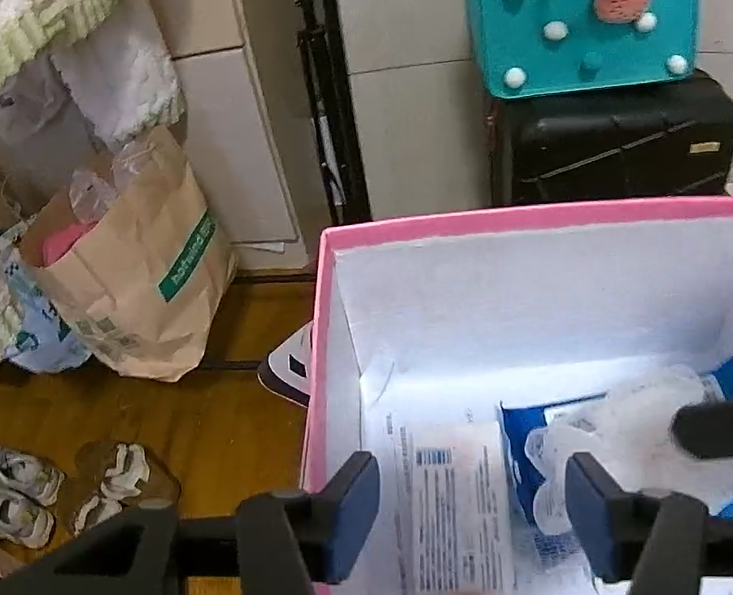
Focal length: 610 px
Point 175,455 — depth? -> About 108.2 centimeters
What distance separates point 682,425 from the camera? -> About 15.9 centimeters
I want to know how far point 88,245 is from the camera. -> About 81.1 centimeters
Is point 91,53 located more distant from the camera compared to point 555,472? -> Yep
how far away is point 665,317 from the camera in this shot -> About 27.9 centimeters
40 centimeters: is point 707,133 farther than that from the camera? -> Yep
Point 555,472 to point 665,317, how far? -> About 10.9 centimeters
